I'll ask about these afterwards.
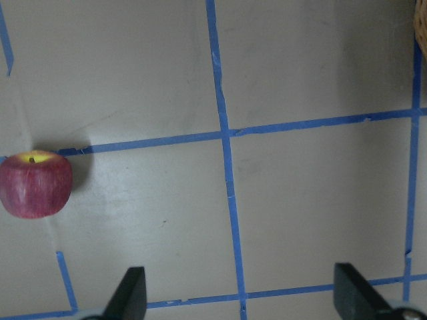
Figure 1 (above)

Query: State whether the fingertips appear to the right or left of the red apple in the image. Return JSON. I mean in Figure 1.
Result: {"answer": "right"}
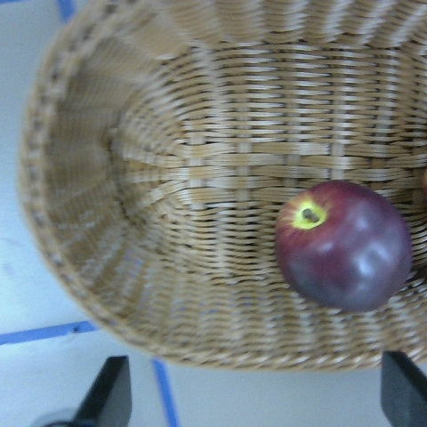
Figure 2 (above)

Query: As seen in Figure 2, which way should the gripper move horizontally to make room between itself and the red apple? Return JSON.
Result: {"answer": "left"}
